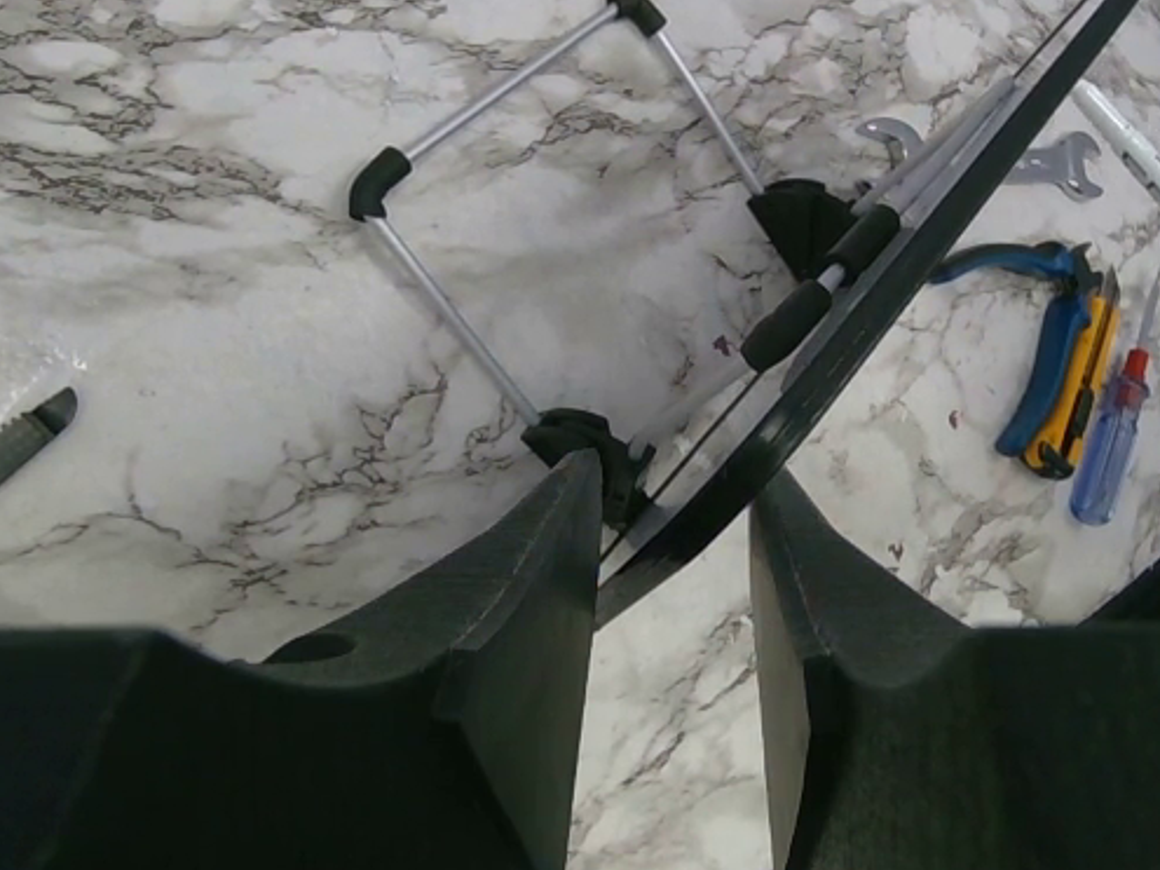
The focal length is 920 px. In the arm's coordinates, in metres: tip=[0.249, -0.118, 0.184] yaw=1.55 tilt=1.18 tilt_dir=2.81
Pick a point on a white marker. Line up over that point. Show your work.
White marker: at (1142, 160)
Going straight down, the gripper lands at: (355, 507)
Offset right in the image ≈ 0.192 m
Offset up in the image ≈ 0.110 m
Image right, in the arm's axes = (cos(yaw), sin(yaw)) = (cos(1.55), sin(1.55)) = (0.021, 1.000)
Image up, in the arm's axes = (-sin(yaw), cos(yaw)) = (-1.000, 0.021)
Move = offset right * image right + offset up * image up = 0.192 * (0.021, 1.000) + 0.110 * (-1.000, 0.021) = (-0.106, 0.194) m
Goal = tip + move = (0.249, -0.118) + (-0.106, 0.194) = (0.143, 0.076) m
Distance to move = sqrt((-0.106)^2 + 0.194^2) = 0.221 m
Lined up before the move (within 0.02 m)? 0.221 >= 0.02, so no
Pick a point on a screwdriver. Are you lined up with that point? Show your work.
Screwdriver: at (1107, 463)
Going straight down, the gripper lands at: (355, 507)
Offset right in the image ≈ 0.414 m
Offset up in the image ≈ 0.036 m
Image right, in the arm's axes = (cos(yaw), sin(yaw)) = (cos(1.55), sin(1.55)) = (0.021, 1.000)
Image up, in the arm's axes = (-sin(yaw), cos(yaw)) = (-1.000, 0.021)
Move = offset right * image right + offset up * image up = 0.414 * (0.021, 1.000) + 0.036 * (-1.000, 0.021) = (-0.027, 0.415) m
Goal = tip + move = (0.249, -0.118) + (-0.027, 0.415) = (0.222, 0.297) m
Distance to move = sqrt((-0.027)^2 + 0.415^2) = 0.416 m
Lined up (within 0.02 m)? 0.416 >= 0.02, so no
